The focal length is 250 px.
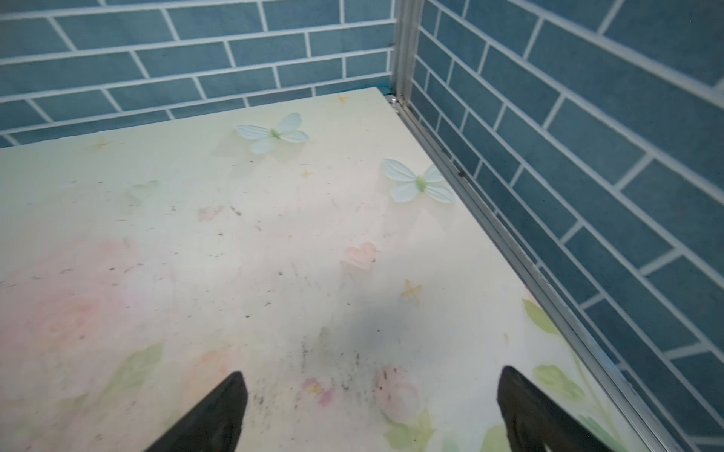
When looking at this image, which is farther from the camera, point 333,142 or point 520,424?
point 333,142

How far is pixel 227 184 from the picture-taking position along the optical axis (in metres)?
0.344

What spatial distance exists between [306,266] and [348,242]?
5.6cm

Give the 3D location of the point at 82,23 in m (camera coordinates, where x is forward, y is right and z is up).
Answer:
(0.330, -0.368, 0.258)

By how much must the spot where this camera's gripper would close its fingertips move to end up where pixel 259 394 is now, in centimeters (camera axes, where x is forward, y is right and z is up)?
(11.7, -9.0, -7.3)

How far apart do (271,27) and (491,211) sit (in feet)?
1.431

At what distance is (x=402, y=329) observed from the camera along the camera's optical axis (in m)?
0.246

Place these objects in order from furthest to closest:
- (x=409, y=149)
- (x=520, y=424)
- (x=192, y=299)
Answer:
1. (x=409, y=149)
2. (x=192, y=299)
3. (x=520, y=424)

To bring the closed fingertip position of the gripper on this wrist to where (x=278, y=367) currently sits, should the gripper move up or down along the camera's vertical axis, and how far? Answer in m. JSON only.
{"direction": "down", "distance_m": 0.057}

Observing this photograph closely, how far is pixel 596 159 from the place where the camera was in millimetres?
252

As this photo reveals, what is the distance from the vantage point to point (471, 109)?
0.393m

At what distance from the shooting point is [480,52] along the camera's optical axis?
1.145 ft

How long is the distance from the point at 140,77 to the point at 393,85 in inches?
16.91

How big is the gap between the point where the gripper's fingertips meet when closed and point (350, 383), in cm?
14.2

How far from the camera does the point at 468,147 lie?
0.416 meters

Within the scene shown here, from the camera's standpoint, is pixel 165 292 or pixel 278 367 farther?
pixel 165 292

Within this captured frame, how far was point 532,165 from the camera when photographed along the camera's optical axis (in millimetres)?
319

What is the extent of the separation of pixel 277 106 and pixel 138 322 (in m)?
0.366

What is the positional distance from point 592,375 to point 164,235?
46.6cm

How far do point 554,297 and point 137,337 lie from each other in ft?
1.473

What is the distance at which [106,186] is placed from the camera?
0.335m

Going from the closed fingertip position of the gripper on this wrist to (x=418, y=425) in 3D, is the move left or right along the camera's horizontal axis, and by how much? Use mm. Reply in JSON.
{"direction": "right", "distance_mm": 41}

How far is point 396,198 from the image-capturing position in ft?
1.120

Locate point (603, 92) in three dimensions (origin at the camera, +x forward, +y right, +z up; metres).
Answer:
(0.233, 0.215, 0.124)

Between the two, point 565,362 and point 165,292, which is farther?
point 165,292

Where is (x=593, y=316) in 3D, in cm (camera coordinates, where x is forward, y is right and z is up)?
(29.2, 25.8, -8.6)

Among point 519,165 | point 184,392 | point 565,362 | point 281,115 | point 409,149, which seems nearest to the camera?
point 184,392
